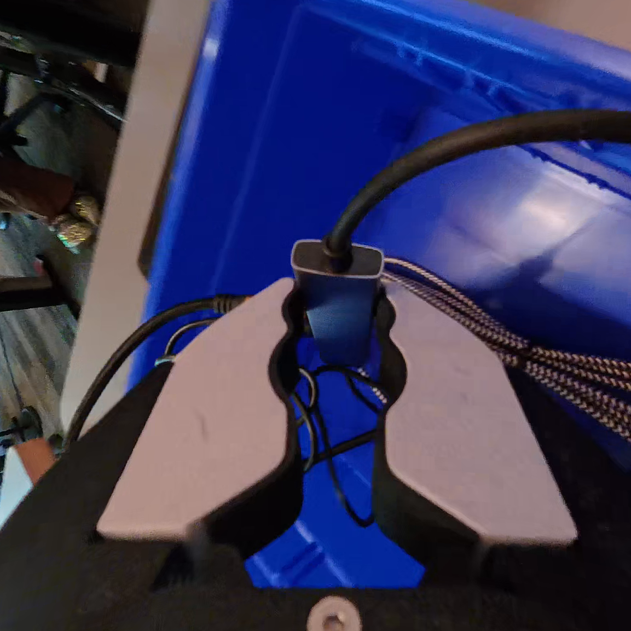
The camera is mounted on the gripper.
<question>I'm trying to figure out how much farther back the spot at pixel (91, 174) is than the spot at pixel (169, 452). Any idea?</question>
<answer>The range offset of the spot at pixel (91, 174) beyond the spot at pixel (169, 452) is 178.4 centimetres.</answer>
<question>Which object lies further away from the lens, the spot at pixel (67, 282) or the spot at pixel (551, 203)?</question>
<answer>Checking the spot at pixel (67, 282) against the spot at pixel (551, 203), the farther from the camera turns out to be the spot at pixel (67, 282).</answer>
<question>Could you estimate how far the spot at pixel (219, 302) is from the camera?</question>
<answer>The spot at pixel (219, 302) appears at a camera distance of 15.3 centimetres.</answer>
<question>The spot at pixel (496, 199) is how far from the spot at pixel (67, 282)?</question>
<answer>The distance from the spot at pixel (67, 282) to the spot at pixel (496, 199) is 235.1 centimetres.</answer>
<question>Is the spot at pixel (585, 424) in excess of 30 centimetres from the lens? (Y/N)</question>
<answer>N.</answer>
